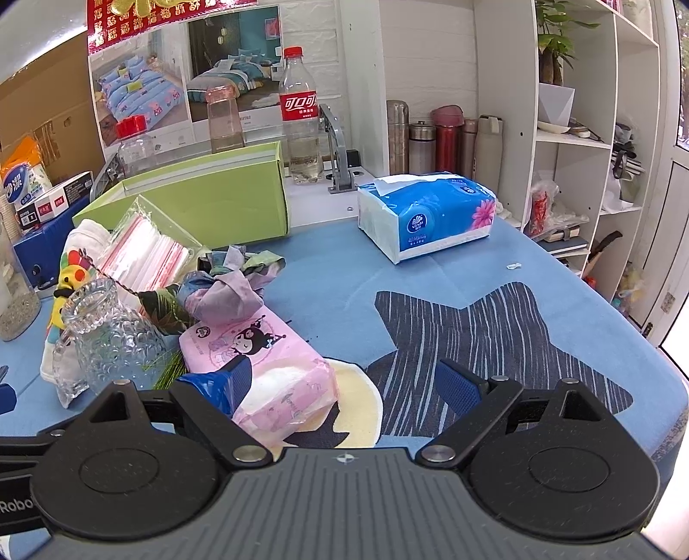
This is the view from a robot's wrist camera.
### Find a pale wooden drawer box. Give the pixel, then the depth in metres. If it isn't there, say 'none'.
none

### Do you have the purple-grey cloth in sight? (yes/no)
yes

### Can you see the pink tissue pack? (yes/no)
yes

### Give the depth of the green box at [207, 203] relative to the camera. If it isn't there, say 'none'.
0.324 m

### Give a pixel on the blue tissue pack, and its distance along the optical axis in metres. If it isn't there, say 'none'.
[426, 213], 0.299 m

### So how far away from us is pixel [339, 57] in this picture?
0.536 m

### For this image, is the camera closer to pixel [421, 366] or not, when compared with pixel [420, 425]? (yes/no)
no

